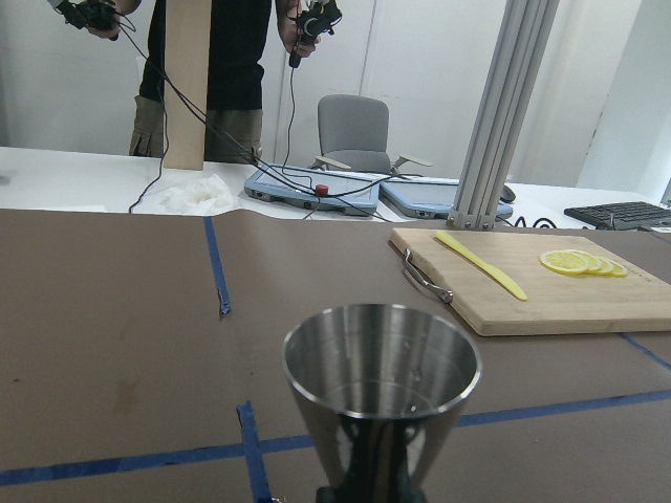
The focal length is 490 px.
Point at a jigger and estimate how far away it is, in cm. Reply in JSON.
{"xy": [383, 376], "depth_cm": 19.9}
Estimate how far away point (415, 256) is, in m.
0.589
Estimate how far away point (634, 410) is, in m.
0.394
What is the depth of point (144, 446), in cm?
28.8
